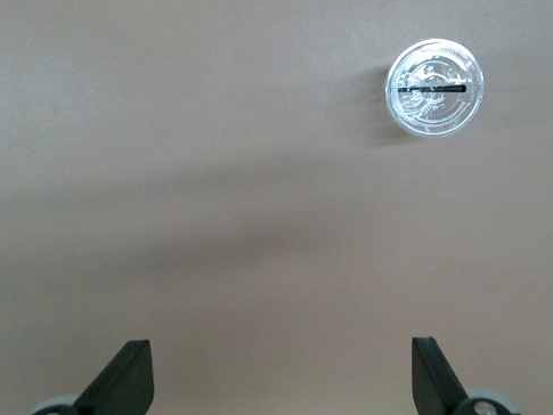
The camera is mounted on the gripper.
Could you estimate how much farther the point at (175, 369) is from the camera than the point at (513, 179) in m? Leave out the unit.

0.138

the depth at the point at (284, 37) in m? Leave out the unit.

0.558

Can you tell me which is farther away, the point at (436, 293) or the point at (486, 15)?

point at (436, 293)

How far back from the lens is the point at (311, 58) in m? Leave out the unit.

0.561

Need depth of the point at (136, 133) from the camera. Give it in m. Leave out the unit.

0.617

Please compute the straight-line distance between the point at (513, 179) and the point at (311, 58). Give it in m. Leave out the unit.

0.315

